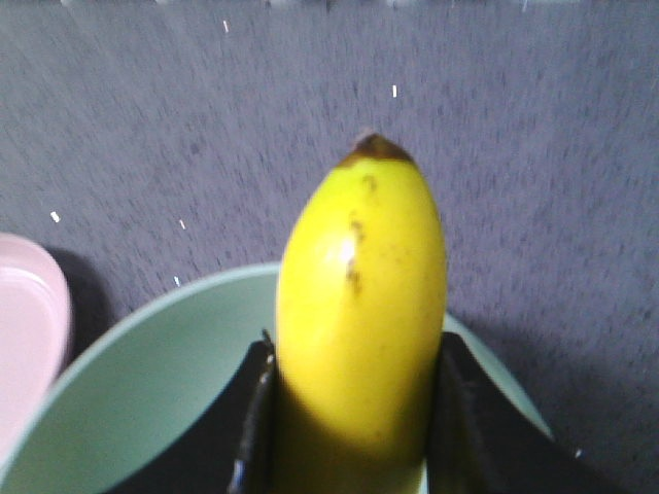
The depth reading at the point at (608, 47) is three hundred sixty-four millimetres.
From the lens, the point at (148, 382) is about two hundred twenty-seven millimetres away.
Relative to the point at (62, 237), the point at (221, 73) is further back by seventy-two millimetres.
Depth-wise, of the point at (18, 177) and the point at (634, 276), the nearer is the point at (634, 276).
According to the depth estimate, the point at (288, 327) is ninety-seven millimetres from the camera.
